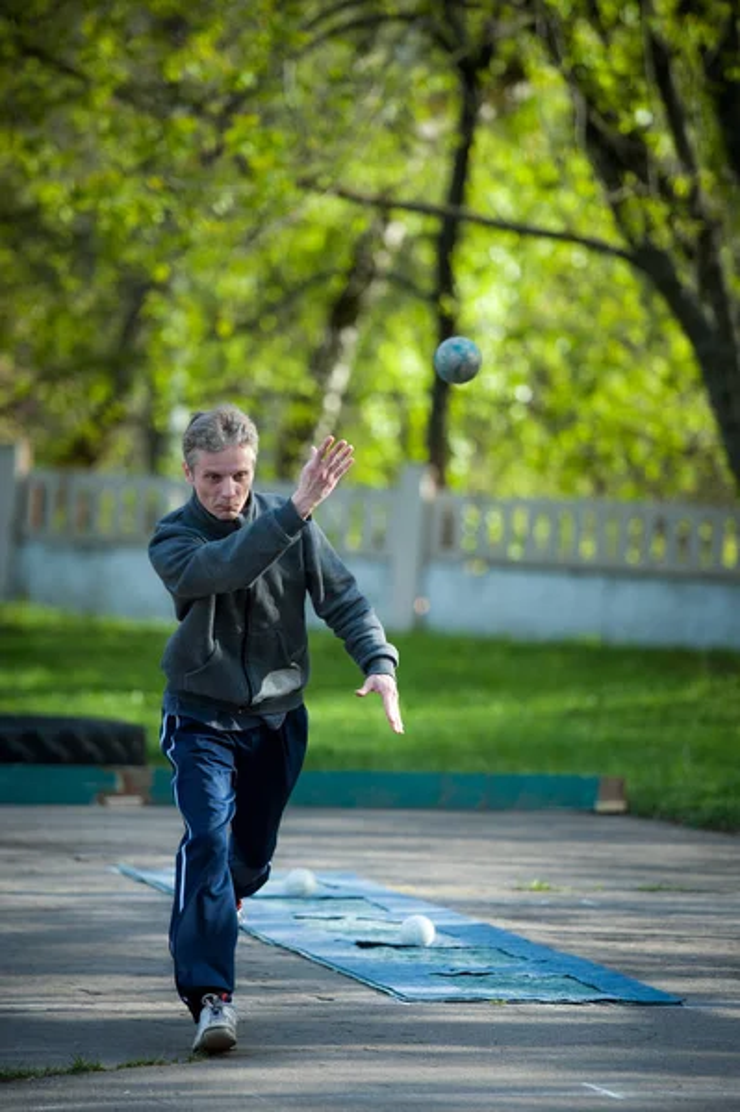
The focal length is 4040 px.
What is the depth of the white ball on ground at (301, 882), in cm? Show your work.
Edges: (285, 882), (317, 882)
Real span ≈ 13.0 cm
Span in the image = 317 − 285 = 32 px
Depth = focal length × real span / span in the image = 4040 × 13.0 / 32 = 1641.2 cm
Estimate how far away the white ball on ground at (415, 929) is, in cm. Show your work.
Edges: (399, 931), (435, 931)
Real span ≈ 12.8 cm
Span in the image = 435 − 399 = 36 px
Depth = focal length × real span / span in the image = 4040 × 12.8 / 36 = 1436.4 cm
